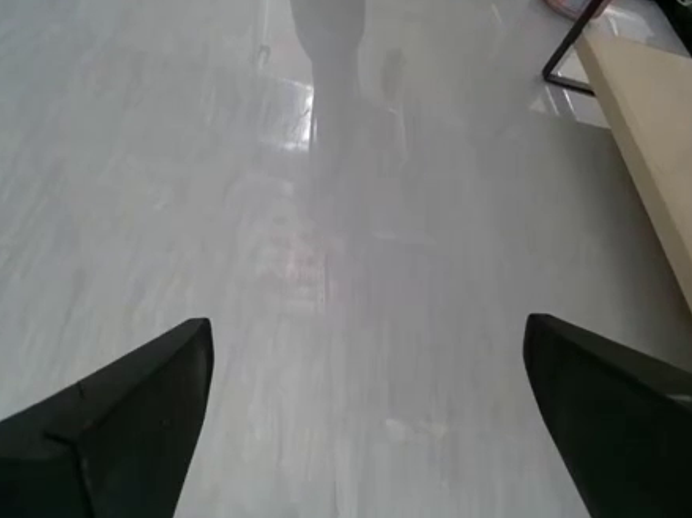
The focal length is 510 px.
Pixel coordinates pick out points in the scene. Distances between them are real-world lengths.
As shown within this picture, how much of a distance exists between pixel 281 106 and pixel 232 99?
0.03 m

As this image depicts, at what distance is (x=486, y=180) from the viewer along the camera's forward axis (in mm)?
331

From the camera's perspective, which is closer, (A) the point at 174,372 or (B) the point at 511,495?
(A) the point at 174,372

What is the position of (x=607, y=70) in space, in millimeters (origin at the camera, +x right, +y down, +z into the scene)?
(181, -131, 361)

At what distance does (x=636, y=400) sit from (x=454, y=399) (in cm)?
16.6

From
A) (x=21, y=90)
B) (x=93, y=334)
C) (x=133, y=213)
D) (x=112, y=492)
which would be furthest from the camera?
(x=21, y=90)

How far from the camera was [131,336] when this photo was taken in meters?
0.21

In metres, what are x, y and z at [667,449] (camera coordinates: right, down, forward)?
(0.043, 0.026, 0.070)

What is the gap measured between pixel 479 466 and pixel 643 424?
0.16 metres

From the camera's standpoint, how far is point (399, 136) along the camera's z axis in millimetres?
330

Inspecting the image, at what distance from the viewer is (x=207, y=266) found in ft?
0.77

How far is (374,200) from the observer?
0.955 feet

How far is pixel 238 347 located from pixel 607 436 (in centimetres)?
16.2

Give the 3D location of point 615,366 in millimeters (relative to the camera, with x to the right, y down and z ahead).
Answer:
(42, 17, 81)

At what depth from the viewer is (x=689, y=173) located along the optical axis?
1.046 feet

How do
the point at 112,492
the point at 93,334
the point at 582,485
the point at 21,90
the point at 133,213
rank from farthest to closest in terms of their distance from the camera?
the point at 21,90 → the point at 133,213 → the point at 93,334 → the point at 582,485 → the point at 112,492

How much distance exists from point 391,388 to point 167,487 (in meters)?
0.16

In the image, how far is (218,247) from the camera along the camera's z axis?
0.24 meters

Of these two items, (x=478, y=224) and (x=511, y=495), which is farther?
(x=478, y=224)

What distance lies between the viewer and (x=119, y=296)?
0.701ft

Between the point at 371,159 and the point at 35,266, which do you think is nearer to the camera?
the point at 35,266

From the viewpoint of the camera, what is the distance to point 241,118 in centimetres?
29.6

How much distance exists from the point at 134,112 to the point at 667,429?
279 millimetres
